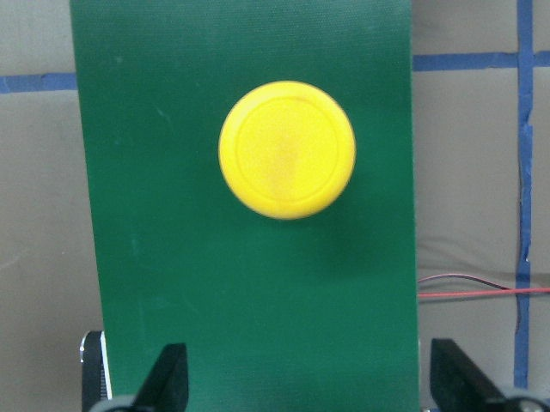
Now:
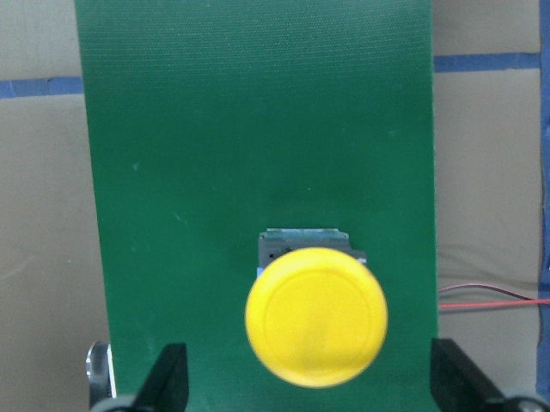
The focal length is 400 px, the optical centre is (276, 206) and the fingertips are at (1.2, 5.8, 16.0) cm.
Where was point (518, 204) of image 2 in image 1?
[497, 198]
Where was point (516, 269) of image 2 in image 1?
[495, 260]
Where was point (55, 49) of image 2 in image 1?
[49, 46]
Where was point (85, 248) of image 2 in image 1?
[78, 240]
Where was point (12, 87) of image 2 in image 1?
[6, 83]
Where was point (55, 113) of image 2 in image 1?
[48, 108]
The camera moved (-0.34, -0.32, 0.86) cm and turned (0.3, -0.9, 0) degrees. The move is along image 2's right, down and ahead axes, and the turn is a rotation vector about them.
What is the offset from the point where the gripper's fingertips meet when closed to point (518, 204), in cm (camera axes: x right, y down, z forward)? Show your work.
Same point in image 1: (497, 198)
Lens distortion: small
Corrected for the turn = (497, 198) rotated by (-0.3, 0.9, 0) degrees = (505, 200)
Disparity in x = 505 - 518 = -13 px
Pixels from centre = 505 - 276 = 229 px
Depth = (focal length * move right - pixels from centre * move ahead) / disparity = (400 * (-0.34) - 229 * 0.86) / (-13) = (-136 - 196.94) / (-13) = -332.94 / (-13) = 25.6 cm
Right of the camera = (x - centre x) * depth / focal length = (518 - 276) * 25.6 / 400 = 15.5 cm
Down from the camera = (y - centre y) * depth / focal length = (204 - 206) * 25.6 / 400 = -0.1 cm
Offset = (right, down, depth) - fingertips = (15.5, -0.1, 25.6) - (1.2, 5.8, 16.0) = (14.3, -5.9, 9.6) cm
If I closed now, would that point be between the fingertips? no
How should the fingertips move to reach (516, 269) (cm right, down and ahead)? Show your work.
Same point in image 1: (495, 260)
Lens distortion: small
Corrected for the turn = (495, 260) rotated by (-0.3, 0.9, 0) degrees = (503, 263)
Disparity in x = 503 - 516 = -13 px
Pixels from centre = 503 - 276 = 227 px
Depth = (focal length * move right - pixels from centre * move ahead) / disparity = (400 * (-0.34) - 227 * 0.86) / (-13) = (-136 - 195.22) / (-13) = -331.22 / (-13) = 25.5 cm
Right of the camera = (x - centre x) * depth / focal length = (516 - 276) * 25.5 / 400 = 15.3 cm
Down from the camera = (y - centre y) * depth / focal length = (269 - 206) * 25.5 / 400 = 4.0 cm
Offset = (right, down, depth) - fingertips = (15.3, 4.0, 25.5) - (1.2, 5.8, 16.0) = (14.1, -1.8, 9.5) cm
If I closed now, would that point be between the fingertips? no
